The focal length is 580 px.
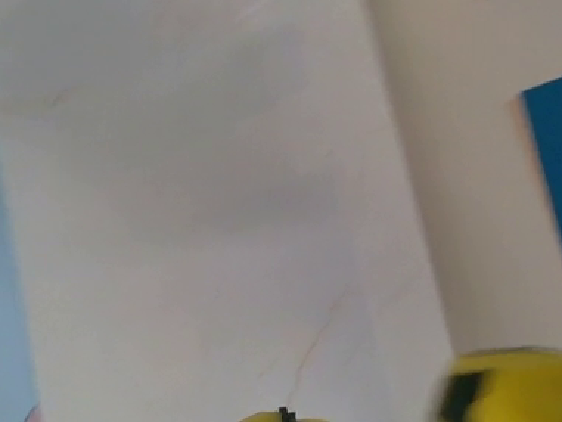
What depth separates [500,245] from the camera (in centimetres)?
64.2

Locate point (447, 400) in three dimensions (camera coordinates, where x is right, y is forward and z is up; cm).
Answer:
(4.9, 16.7, -5.6)

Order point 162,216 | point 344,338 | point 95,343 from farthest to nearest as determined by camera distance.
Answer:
point 344,338, point 162,216, point 95,343

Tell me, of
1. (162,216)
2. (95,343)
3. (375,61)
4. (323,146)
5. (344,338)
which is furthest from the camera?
(375,61)

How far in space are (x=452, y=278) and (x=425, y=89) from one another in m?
0.225

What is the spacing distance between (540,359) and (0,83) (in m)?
0.279

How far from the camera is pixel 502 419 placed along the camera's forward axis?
0.169 m

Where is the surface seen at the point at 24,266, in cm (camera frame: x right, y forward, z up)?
(-12.6, 28.3, -2.7)

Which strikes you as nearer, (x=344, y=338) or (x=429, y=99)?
(x=344, y=338)

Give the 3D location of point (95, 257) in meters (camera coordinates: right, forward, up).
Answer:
(-0.101, 0.315, -0.025)

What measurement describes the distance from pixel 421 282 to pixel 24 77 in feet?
1.442

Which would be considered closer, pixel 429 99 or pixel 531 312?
pixel 531 312

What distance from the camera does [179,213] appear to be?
372 millimetres

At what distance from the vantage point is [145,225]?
0.348 m

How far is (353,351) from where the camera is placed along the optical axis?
480mm

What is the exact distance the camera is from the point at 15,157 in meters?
0.295

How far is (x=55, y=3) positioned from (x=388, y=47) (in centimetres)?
46.6

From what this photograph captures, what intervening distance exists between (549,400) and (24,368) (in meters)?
0.172

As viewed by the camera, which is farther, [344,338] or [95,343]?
[344,338]

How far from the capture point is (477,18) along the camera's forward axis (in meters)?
0.657

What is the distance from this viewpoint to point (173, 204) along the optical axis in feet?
1.214

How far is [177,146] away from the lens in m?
0.387

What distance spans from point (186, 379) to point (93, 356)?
0.063m
